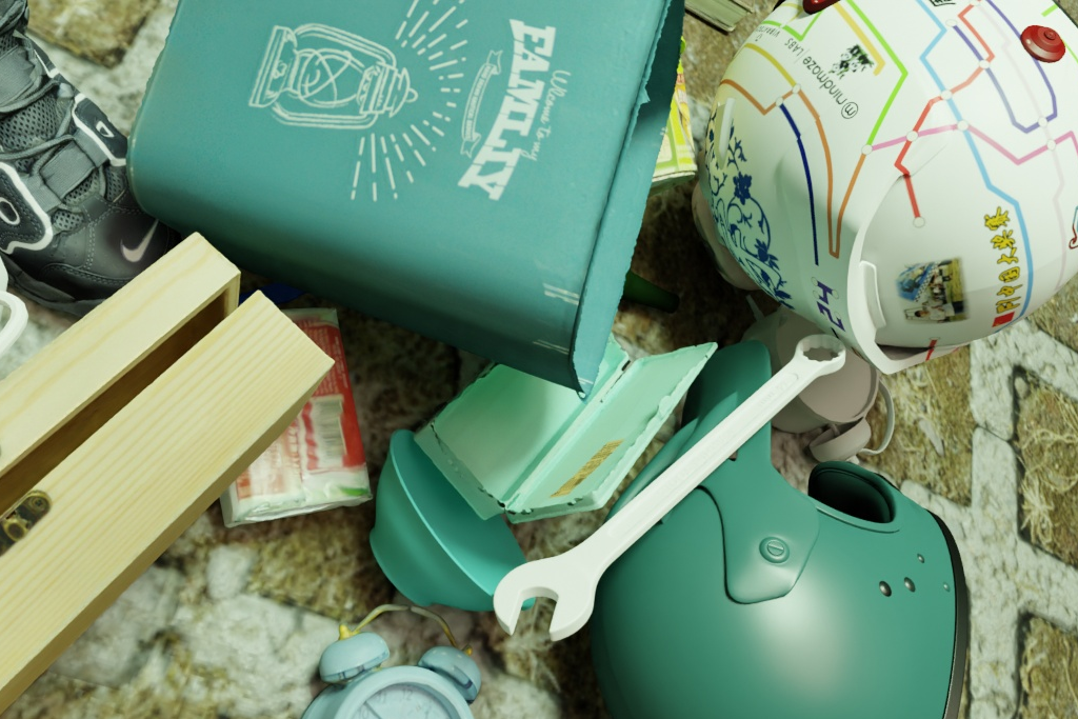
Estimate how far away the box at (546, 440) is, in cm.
58.4
